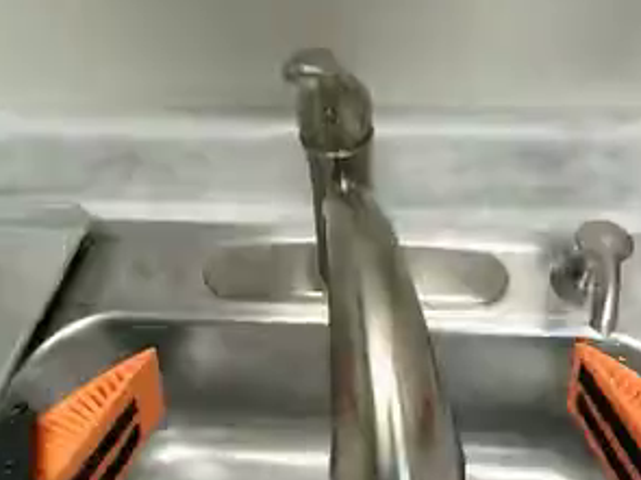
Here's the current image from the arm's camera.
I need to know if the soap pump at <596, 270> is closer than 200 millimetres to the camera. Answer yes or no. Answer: no
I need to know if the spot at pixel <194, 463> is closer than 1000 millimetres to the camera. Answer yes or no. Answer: yes
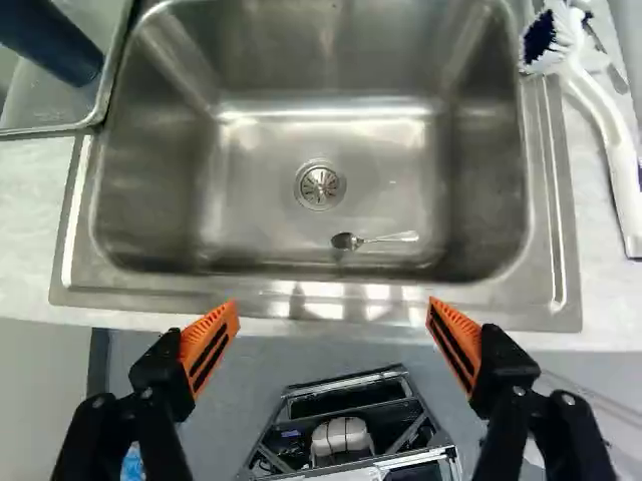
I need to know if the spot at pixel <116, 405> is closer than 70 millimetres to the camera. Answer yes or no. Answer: no
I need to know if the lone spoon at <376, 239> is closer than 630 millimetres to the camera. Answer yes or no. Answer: yes
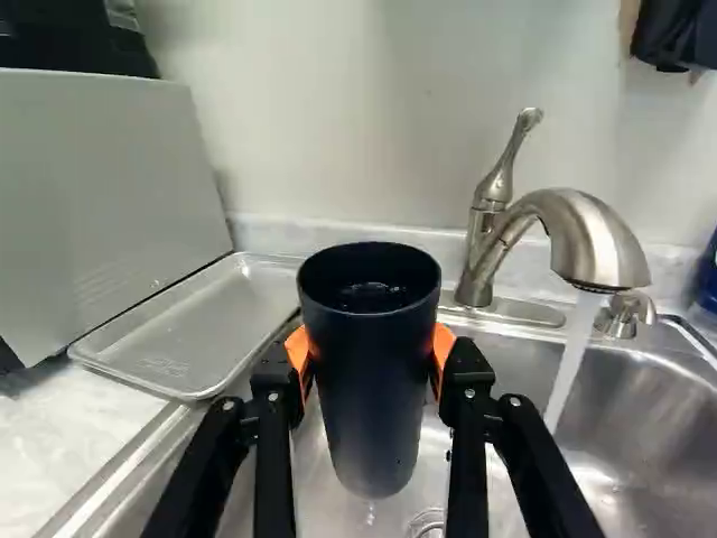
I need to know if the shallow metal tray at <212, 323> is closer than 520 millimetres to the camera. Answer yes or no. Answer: yes
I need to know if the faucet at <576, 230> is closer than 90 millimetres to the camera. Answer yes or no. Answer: no
